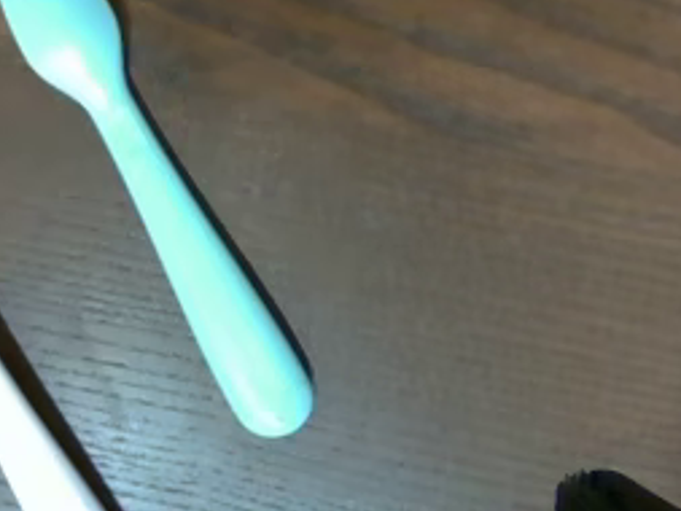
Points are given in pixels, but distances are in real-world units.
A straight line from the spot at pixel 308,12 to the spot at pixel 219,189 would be two inches long.
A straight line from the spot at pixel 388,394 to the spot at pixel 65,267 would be four inches long.
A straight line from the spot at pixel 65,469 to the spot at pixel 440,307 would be four inches long.
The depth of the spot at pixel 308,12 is nine inches.
